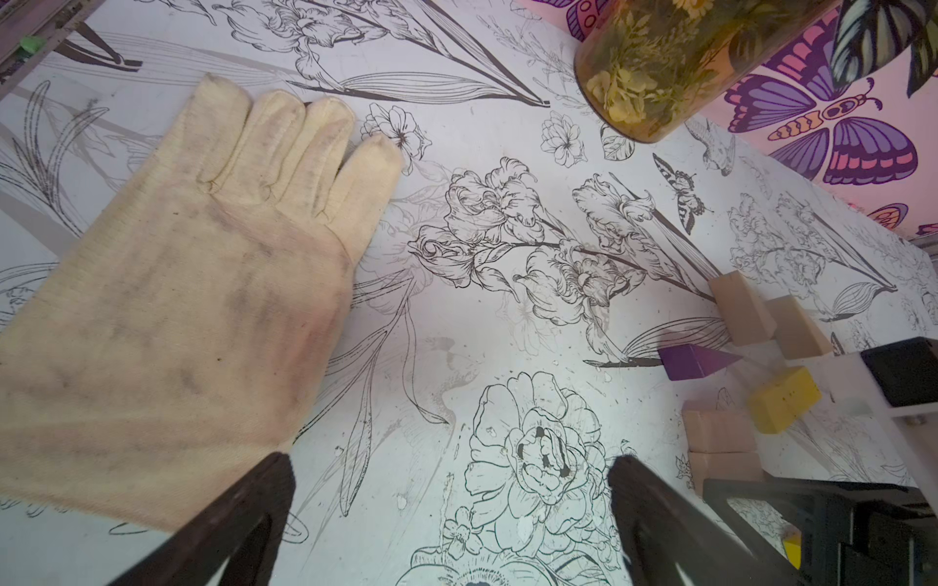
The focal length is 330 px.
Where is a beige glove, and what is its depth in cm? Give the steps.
Pixel: (177, 314)
Opposite edges: (87, 231), (310, 409)
Size in pixels = √((310 − 87)² + (409 − 231)²) = 285 px
Real size ≈ 14.5 cm
Depth = focal length × real size ÷ size in pixels = 330 × 14.5 ÷ 285 = 16.8 cm
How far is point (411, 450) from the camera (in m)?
0.194
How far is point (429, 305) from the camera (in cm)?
22.7
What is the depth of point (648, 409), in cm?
26.3
